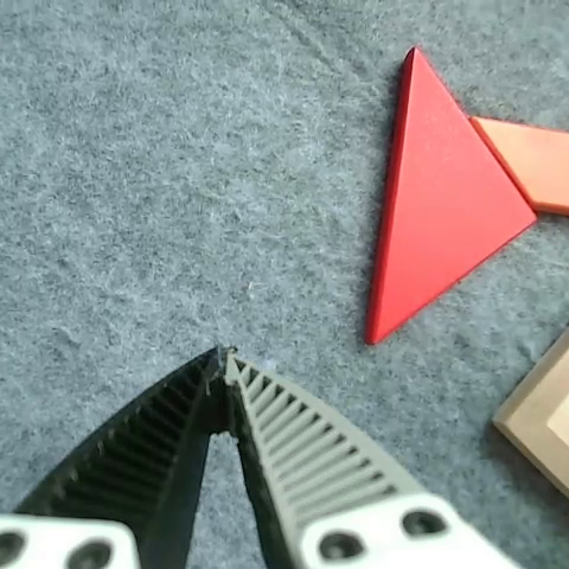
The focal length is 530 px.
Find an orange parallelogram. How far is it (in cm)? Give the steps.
Position in the image: (564, 172)
Endpoints: (546, 212), (559, 132)
Apparent span = √((559 − 546)² + (212 − 132)²) = 81 px
Actual span ≈ 2.7 cm
Depth = focal length × actual span ÷ apparent span = 530 × 2.7 ÷ 81 = 17.7 cm
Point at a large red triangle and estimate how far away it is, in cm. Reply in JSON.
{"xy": [441, 200], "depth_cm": 16.6}
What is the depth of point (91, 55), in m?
0.169
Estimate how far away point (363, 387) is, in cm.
16.8
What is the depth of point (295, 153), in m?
0.173
